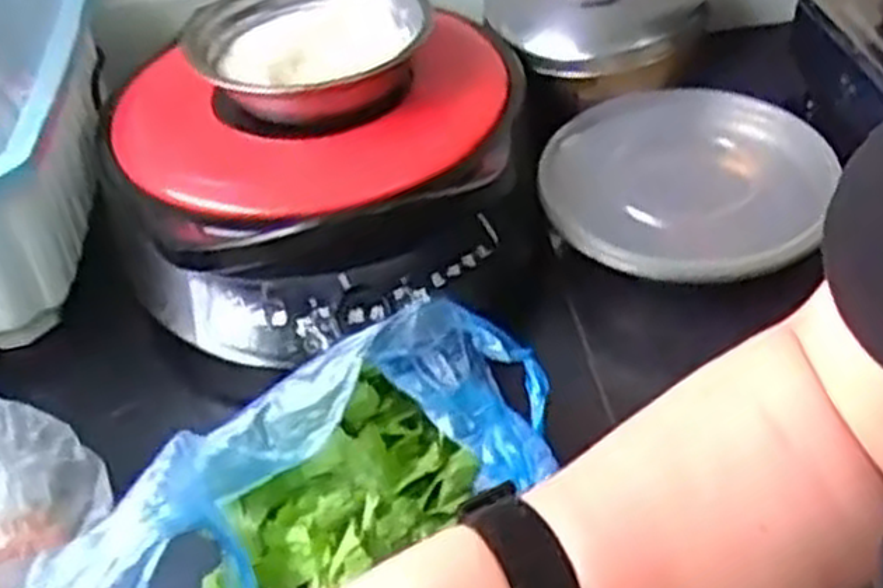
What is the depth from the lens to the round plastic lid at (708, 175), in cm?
83.7
